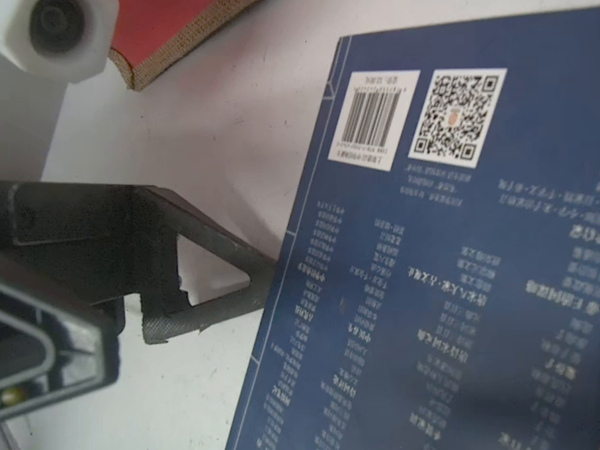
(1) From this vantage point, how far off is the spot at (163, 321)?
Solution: Roughly 18.0 cm.
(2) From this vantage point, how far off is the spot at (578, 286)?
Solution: Roughly 8.8 cm.
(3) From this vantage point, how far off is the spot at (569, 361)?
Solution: Roughly 8.6 cm.
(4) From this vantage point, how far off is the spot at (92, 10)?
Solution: Roughly 15.1 cm.
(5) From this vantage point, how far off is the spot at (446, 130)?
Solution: Roughly 12.4 cm.
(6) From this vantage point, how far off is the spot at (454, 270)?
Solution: Roughly 11.2 cm.
